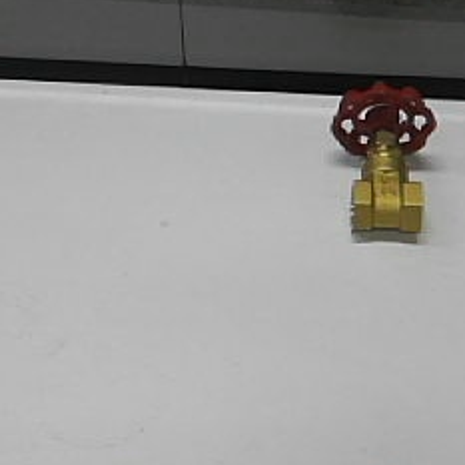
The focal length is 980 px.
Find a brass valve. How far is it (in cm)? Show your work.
Position in the image: (382, 122)
Endpoints: (370, 230), (389, 87)
Size in the image = √((389 − 370)² + (230 − 87)²) = 144 px
Actual size ≈ 7.3 cm
Distance from the camera = focal length × actual size / size in the image = 980 × 7.3 / 144 = 49.7 cm
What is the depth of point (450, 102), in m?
0.560
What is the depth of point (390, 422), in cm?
40.0
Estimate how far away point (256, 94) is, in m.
0.550
